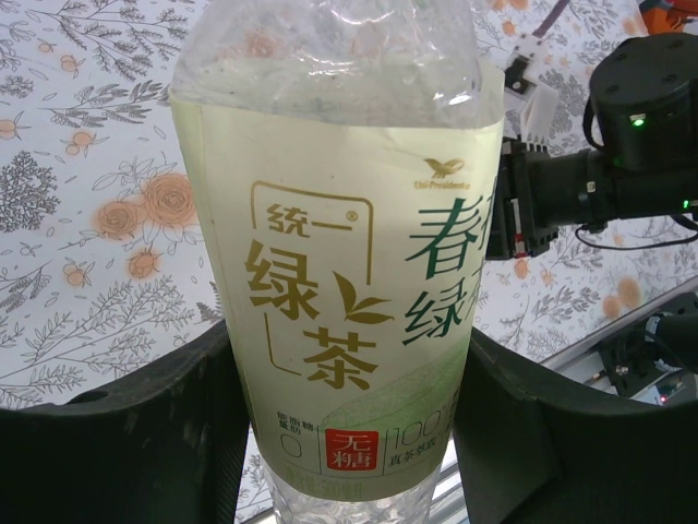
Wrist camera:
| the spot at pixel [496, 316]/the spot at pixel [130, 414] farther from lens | The spot at pixel [496, 316] |
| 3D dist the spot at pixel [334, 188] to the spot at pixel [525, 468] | 5.6 cm |
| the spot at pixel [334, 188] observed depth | 6.6 cm |
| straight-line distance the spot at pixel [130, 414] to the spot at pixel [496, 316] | 42.6 cm |
